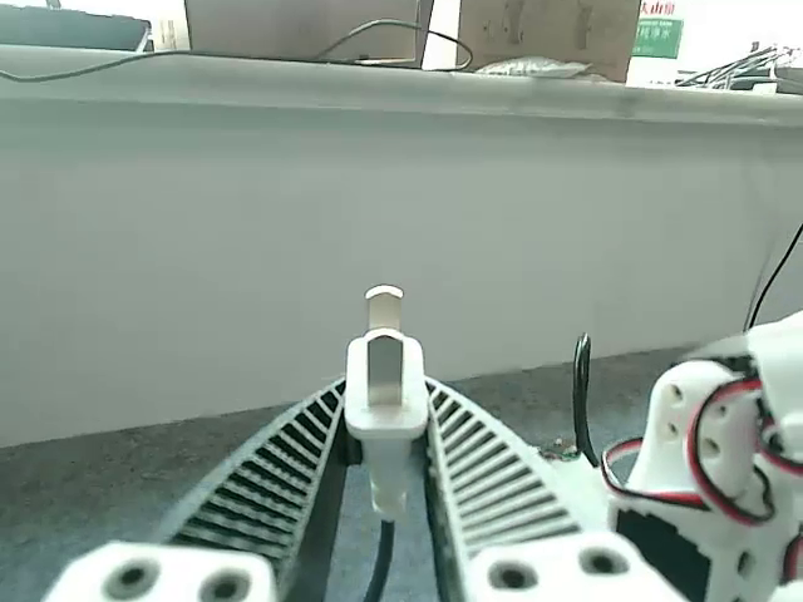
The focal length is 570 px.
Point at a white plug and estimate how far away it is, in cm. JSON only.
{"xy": [385, 385], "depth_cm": 11.6}
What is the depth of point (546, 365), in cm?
56.8
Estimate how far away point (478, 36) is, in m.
0.65
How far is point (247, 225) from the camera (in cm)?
42.0
